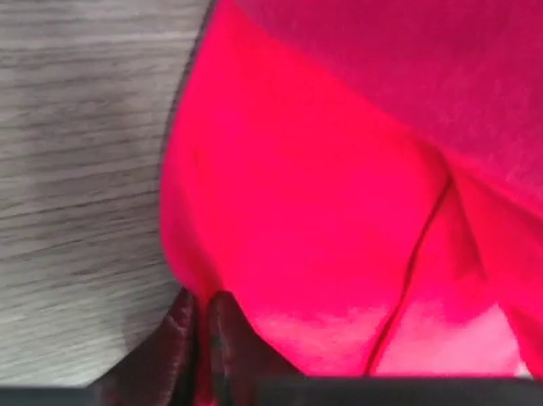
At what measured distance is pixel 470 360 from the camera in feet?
0.676

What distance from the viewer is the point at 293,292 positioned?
0.525ft

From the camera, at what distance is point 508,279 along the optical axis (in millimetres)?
184

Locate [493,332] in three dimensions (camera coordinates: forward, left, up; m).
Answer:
(0.205, -0.083, -0.049)

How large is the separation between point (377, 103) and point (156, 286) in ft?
0.264

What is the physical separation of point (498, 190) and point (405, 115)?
3.9 centimetres

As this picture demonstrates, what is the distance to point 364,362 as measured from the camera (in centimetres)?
18.1

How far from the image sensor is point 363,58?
0.481 ft

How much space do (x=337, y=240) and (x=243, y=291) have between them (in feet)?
0.108

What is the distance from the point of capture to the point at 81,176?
0.411ft

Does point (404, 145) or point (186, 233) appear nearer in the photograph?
point (186, 233)

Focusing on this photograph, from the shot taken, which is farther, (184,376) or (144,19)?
(144,19)

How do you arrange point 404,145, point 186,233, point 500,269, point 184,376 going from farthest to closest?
point 500,269 → point 404,145 → point 186,233 → point 184,376

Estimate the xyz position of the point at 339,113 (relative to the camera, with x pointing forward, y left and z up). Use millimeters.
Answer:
(152, -18, 25)

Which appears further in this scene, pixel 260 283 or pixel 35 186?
pixel 260 283

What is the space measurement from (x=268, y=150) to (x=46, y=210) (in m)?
0.060

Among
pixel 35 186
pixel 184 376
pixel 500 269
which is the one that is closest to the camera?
pixel 184 376

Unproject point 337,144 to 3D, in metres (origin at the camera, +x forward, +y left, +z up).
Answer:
(0.154, -0.018, 0.016)

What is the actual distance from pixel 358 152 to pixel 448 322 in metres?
0.077

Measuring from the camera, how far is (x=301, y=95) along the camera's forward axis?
0.146 meters

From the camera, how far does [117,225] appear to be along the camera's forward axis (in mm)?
134

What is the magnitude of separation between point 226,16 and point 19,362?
10.3 centimetres

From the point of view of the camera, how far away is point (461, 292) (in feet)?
0.626
